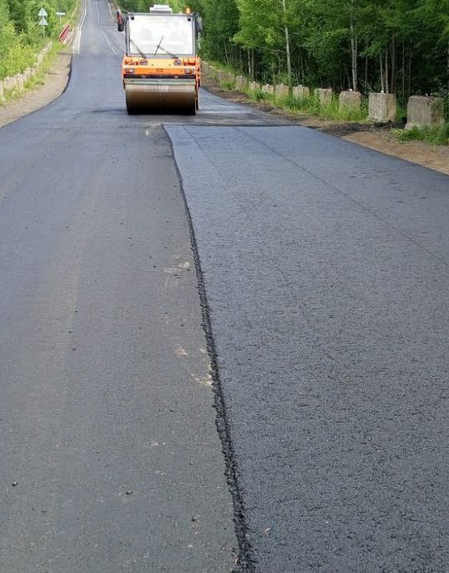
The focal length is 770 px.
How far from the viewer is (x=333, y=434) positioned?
3541mm

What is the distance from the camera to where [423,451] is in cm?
334

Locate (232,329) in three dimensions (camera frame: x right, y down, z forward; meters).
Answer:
(0.06, 0.28, 5.00)

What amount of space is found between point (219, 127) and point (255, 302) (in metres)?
15.8

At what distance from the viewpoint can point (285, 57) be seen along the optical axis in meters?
40.7

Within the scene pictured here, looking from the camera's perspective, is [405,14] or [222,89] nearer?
[405,14]

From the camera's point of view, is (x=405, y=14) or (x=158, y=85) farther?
(x=158, y=85)

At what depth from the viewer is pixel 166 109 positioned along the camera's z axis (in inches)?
1016

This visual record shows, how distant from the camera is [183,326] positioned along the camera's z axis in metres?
5.11

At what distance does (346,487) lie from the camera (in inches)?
122

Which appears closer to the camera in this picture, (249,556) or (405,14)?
(249,556)

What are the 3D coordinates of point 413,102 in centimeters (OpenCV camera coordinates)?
(451, -441, 1790)

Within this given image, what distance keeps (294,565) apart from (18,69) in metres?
50.1

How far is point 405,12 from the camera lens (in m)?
18.2

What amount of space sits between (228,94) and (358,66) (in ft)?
46.9

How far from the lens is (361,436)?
11.5ft

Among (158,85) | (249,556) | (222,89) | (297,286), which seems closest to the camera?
(249,556)

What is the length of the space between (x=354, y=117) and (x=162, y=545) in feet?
71.6

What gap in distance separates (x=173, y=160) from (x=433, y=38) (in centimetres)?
1059

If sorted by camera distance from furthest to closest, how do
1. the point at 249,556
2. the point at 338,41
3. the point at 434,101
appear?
1. the point at 338,41
2. the point at 434,101
3. the point at 249,556

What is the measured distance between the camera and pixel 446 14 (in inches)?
597

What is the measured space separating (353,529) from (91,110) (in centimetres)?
2766

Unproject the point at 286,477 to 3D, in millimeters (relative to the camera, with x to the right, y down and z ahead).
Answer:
(262, 785, 3207)
